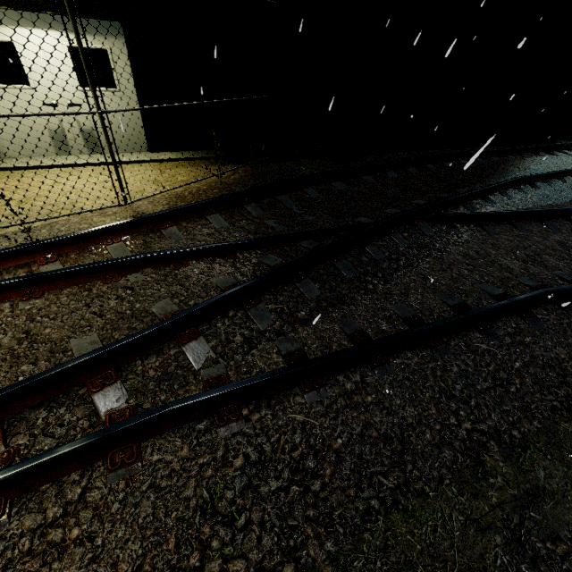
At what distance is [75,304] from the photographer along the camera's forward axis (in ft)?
9.95

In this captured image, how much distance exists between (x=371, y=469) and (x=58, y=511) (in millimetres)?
2079

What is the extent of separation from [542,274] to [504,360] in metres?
2.25

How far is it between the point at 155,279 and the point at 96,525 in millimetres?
2320

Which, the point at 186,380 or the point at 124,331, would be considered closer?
the point at 186,380

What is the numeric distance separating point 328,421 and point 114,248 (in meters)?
3.37

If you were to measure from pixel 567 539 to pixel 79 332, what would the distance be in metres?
4.22

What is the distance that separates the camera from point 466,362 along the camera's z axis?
2.93 m

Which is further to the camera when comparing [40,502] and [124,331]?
[124,331]

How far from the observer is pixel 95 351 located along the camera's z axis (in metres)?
2.35

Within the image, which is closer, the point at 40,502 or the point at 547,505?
the point at 40,502

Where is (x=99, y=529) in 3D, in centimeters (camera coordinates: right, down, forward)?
(-113, 147, 173)

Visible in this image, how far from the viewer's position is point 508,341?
10.5ft

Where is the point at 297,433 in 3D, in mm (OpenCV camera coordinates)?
(88, 1159, 2254)

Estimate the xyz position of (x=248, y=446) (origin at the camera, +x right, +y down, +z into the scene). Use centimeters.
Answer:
(-28, 120, 214)

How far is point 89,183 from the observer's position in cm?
585

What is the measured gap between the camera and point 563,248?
506cm

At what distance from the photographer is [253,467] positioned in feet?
6.75

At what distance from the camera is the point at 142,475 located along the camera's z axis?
1.93 m

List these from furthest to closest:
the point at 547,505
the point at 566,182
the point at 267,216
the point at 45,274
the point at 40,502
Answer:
1. the point at 566,182
2. the point at 267,216
3. the point at 45,274
4. the point at 547,505
5. the point at 40,502

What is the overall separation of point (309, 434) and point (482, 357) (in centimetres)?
205

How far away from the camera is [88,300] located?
309 cm

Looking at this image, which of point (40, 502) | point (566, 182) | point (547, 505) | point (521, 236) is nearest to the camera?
point (40, 502)
